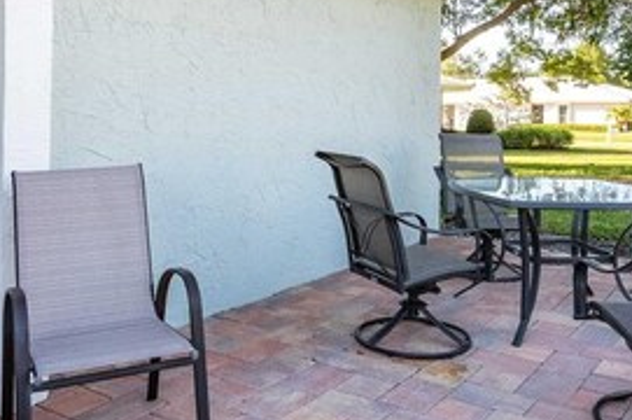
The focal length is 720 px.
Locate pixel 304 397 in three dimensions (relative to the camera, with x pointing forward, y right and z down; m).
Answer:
(3.70, -0.06, 0.90)

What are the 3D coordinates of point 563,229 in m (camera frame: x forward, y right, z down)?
(8.27, 2.77, 0.18)

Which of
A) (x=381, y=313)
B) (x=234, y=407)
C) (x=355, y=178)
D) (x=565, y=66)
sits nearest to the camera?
(x=234, y=407)

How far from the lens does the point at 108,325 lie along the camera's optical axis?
125 inches

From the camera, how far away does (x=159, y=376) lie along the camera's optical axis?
385 cm

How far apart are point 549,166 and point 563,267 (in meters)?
9.59

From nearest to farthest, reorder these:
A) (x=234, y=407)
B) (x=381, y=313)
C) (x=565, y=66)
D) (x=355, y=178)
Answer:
(x=234, y=407) < (x=355, y=178) < (x=381, y=313) < (x=565, y=66)

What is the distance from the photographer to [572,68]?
13.3m

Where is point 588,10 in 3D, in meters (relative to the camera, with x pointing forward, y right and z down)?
(11.67, 4.51, -3.31)

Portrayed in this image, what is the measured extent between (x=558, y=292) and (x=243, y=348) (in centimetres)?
266

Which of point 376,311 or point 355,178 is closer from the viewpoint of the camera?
point 355,178

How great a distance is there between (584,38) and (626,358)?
30.4ft

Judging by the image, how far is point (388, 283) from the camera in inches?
164

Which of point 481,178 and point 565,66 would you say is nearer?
point 481,178

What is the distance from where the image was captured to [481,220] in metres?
5.62

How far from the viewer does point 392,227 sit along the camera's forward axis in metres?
3.95

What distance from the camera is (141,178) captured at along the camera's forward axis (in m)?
3.38

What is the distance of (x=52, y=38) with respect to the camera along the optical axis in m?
3.45

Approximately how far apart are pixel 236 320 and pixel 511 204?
1928 millimetres

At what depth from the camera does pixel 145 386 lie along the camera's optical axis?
3790 mm

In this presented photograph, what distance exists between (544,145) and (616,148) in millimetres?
2548

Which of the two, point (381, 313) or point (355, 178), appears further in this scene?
point (381, 313)

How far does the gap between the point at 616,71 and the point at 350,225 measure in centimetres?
536
